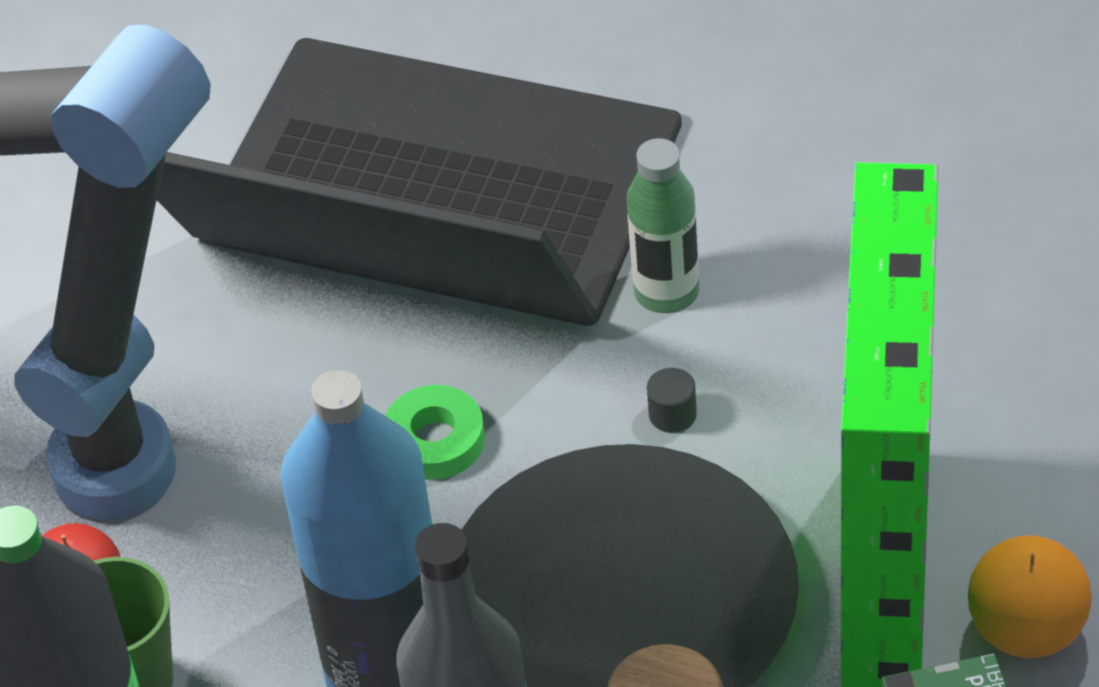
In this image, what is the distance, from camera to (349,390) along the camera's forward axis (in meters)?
1.916

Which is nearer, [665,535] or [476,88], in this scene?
[665,535]

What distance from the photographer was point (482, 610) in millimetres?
1904

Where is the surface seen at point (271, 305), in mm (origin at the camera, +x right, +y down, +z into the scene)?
(-206, -28, 2377)

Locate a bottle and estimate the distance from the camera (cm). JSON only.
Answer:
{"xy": [663, 230], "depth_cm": 227.5}

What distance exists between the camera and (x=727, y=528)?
2202 millimetres

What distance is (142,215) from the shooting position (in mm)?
1998

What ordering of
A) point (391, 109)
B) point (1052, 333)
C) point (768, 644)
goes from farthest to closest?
point (391, 109) > point (1052, 333) > point (768, 644)

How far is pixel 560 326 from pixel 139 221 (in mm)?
437

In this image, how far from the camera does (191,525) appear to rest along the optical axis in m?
2.250

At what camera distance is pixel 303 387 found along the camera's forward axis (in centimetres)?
232.4

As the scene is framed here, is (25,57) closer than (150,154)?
No

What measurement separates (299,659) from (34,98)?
45.4 cm

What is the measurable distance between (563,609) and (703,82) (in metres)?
0.510

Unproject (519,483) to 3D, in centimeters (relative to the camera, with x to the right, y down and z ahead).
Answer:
(-2.1, 9.8, 222.6)

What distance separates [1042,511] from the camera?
220.7cm

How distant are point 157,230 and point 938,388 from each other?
23.87 inches

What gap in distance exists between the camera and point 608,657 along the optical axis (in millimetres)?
2150
